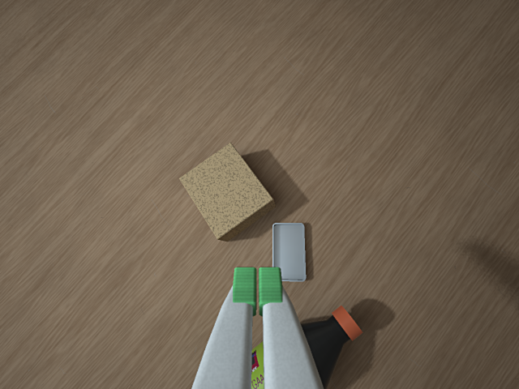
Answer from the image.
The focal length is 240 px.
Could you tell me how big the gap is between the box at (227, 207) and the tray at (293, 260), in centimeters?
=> 1.8 cm
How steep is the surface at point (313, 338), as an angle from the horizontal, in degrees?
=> 42°
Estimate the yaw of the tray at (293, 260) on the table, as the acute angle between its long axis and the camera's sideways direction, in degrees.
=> 89°
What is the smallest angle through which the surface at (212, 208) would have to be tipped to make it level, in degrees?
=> 0°
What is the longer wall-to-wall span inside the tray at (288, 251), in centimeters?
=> 6.6 cm
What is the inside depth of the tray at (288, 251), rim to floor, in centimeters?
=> 0.8 cm
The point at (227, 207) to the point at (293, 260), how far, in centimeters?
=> 10.5 cm
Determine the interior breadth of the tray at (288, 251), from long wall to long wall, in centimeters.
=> 3.6 cm
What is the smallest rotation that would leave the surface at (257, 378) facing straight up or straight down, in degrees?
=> 32°
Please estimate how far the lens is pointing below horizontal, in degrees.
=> 74°
